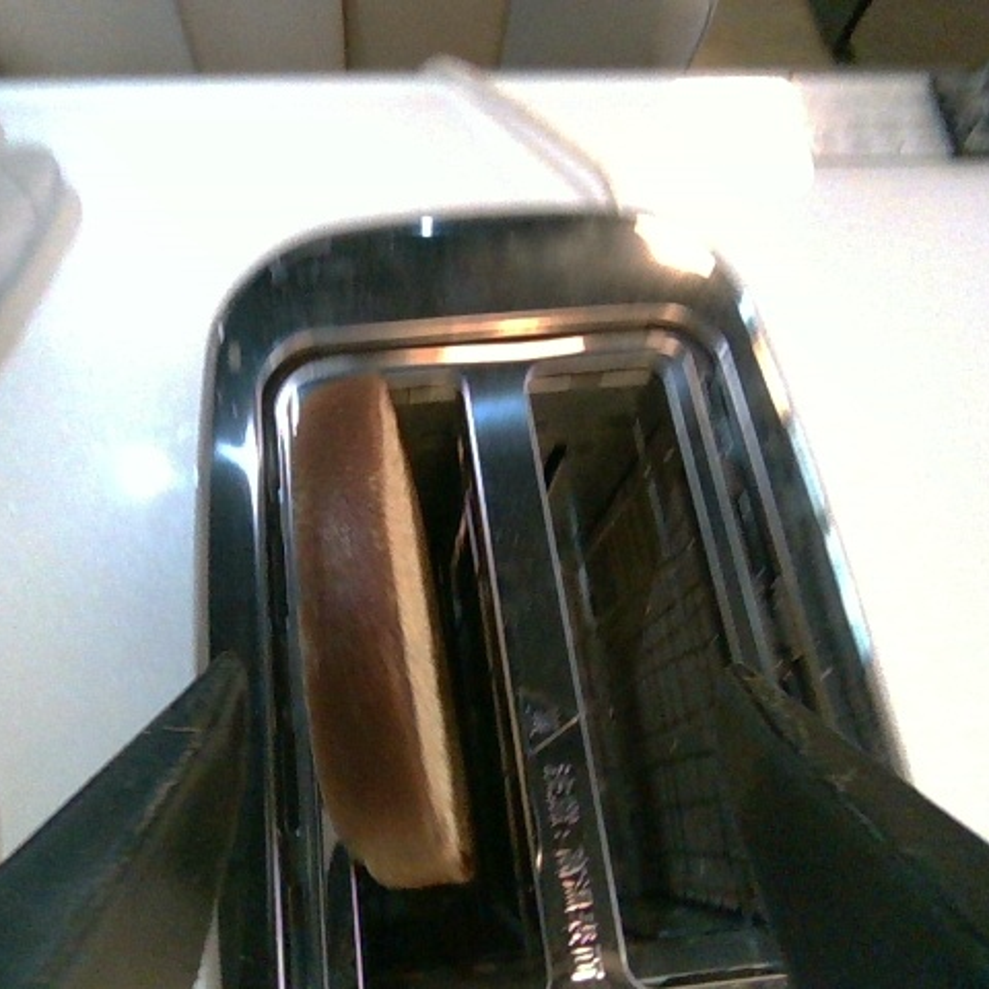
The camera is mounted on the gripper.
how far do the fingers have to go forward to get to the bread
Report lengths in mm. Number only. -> 35
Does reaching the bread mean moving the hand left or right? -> left
